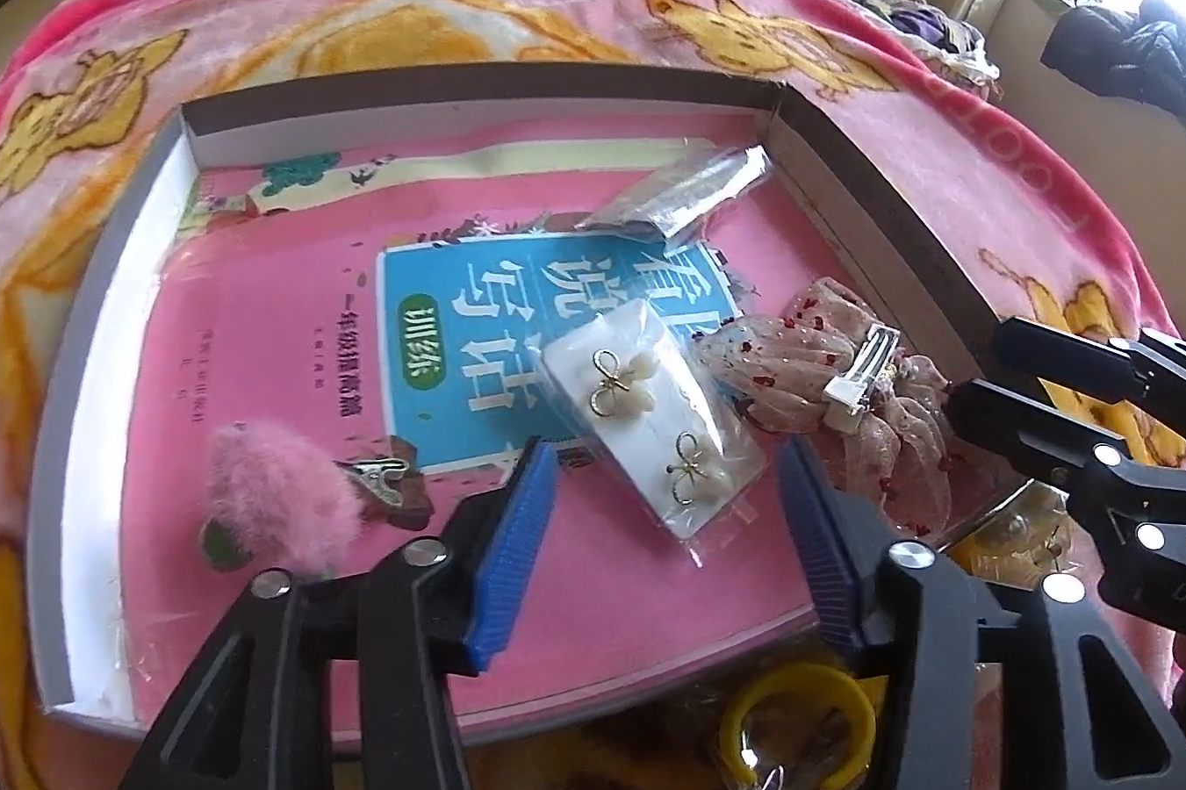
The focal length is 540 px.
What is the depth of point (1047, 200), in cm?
36.5
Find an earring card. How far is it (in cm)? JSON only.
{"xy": [657, 424], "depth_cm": 14.2}
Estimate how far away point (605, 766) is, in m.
0.093
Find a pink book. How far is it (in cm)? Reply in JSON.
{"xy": [298, 323], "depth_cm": 14.4}
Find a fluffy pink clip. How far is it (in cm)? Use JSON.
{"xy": [280, 507], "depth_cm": 8.5}
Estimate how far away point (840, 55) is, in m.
0.449
